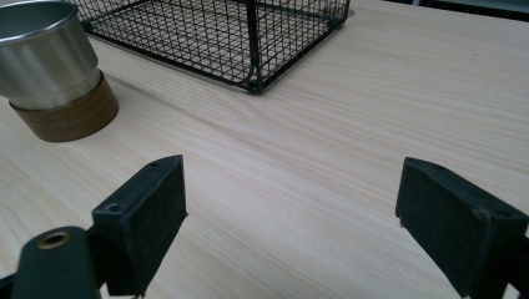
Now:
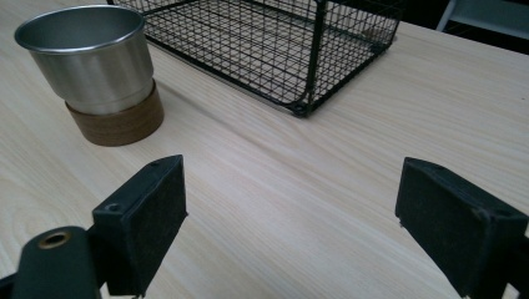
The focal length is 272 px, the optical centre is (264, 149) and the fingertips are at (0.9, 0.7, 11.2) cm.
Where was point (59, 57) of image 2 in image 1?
out of view
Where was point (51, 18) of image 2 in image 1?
out of view
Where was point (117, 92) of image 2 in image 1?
[59, 83]
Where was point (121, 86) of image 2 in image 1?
[62, 76]
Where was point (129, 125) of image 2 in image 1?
[78, 117]
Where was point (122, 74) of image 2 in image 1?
[61, 63]
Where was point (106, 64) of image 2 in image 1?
[40, 53]
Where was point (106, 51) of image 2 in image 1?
[37, 39]
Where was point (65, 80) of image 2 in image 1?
[2, 75]
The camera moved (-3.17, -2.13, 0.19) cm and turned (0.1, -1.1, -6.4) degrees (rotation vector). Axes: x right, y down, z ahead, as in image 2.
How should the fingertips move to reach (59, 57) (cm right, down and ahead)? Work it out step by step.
In image 1: out of view, so can't triangulate
Depth by eye ≈ 16.1 cm
Right of the camera ≈ -12.3 cm
Down from the camera ≈ -5.5 cm
Offset = (right, down, depth) - fingertips = (-12.3, -5.5, 16.1) - (0.9, 0.7, 11.2) = (-13.2, -6.2, 4.9) cm
Between the fingers? no
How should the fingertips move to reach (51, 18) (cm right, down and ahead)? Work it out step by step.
In image 1: out of view, so can't triangulate
Depth by eye ≈ 19.9 cm
Right of the camera ≈ -15.7 cm
Down from the camera ≈ -9.7 cm
Offset = (right, down, depth) - fingertips = (-15.7, -9.7, 19.9) - (0.9, 0.7, 11.2) = (-16.6, -10.4, 8.7) cm
Between the fingers? no
